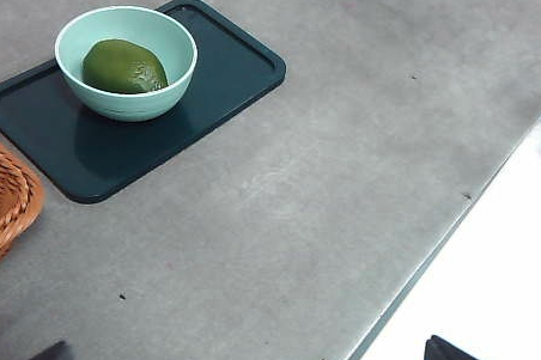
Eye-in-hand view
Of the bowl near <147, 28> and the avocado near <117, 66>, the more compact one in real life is the avocado.
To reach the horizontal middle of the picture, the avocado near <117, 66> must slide right.
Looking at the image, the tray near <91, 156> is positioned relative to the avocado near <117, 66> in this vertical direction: down.
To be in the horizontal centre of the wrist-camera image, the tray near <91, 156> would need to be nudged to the right.
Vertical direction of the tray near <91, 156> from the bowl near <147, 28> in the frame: down
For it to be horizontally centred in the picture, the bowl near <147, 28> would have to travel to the right.
